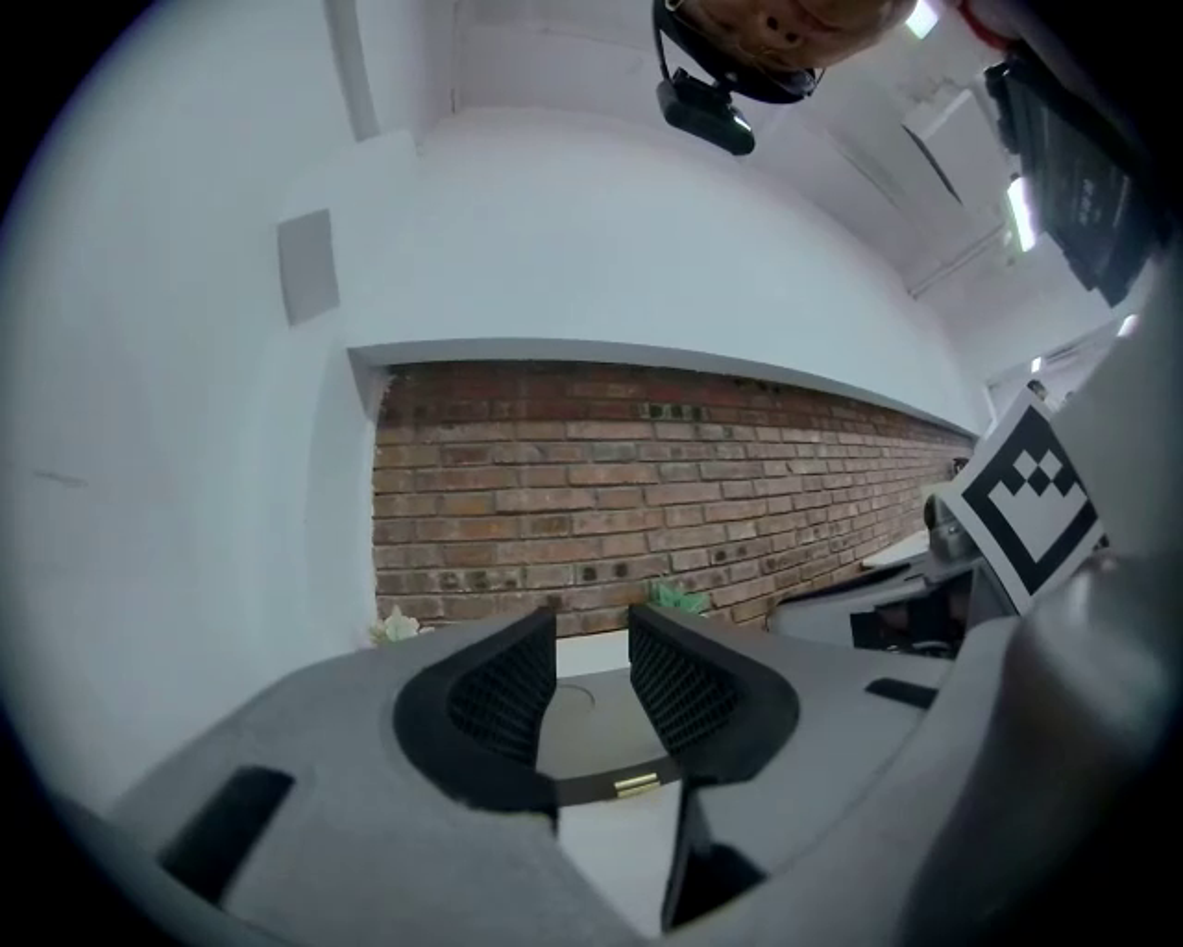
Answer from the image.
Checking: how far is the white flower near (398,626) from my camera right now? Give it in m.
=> About 0.421 metres
